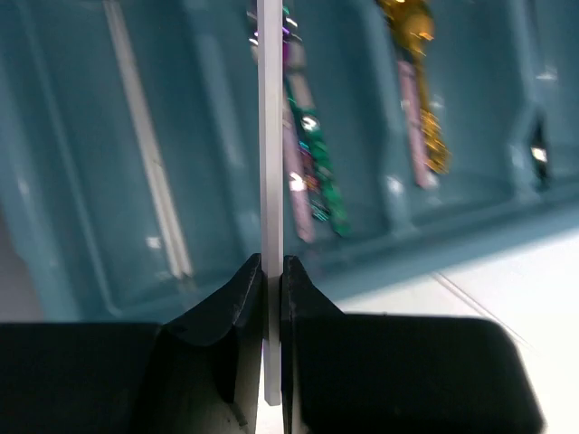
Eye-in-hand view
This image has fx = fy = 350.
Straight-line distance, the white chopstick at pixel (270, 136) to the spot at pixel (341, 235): 0.221 m.
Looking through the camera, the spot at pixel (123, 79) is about 0.282 m away.
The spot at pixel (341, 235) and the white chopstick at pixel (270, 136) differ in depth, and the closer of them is the white chopstick at pixel (270, 136).
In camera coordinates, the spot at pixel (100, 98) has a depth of 0.274 m.
